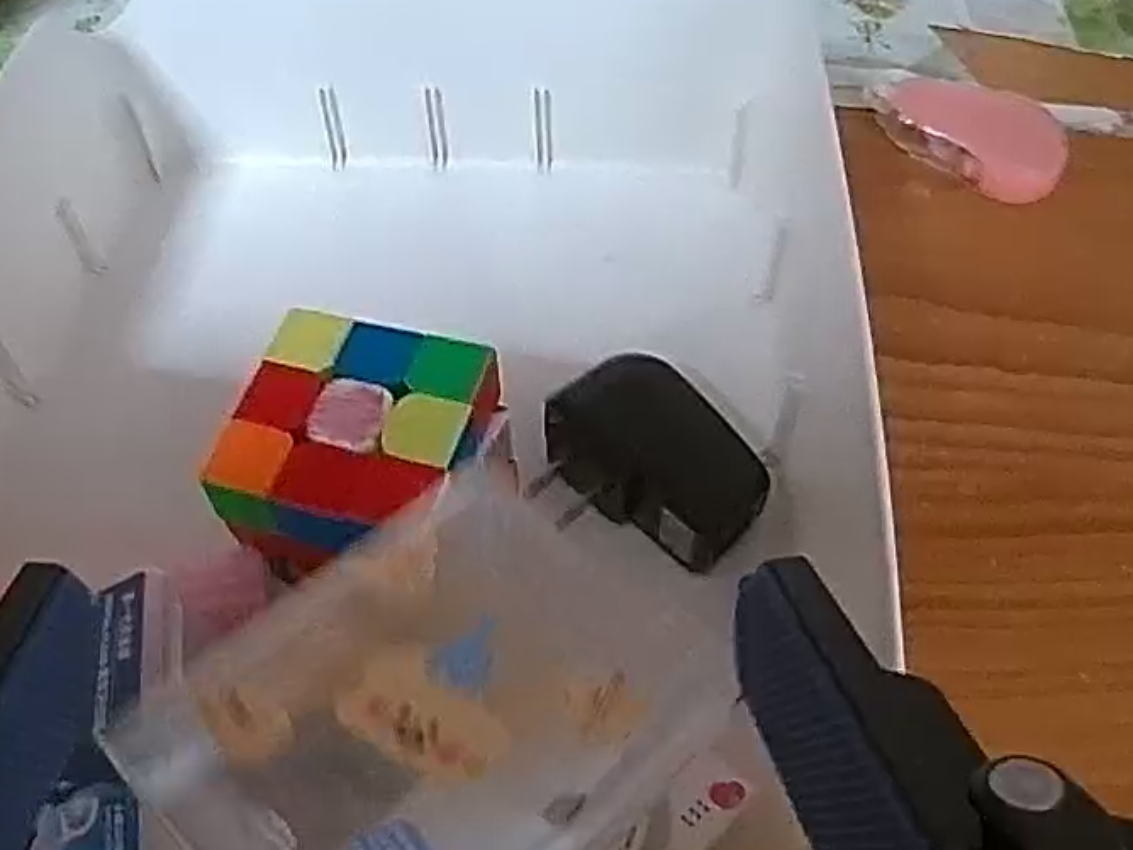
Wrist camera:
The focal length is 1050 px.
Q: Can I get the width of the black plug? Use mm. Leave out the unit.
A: 41
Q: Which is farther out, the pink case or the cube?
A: pink case
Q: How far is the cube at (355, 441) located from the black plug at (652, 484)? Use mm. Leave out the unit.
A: 76
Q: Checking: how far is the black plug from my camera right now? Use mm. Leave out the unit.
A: 253
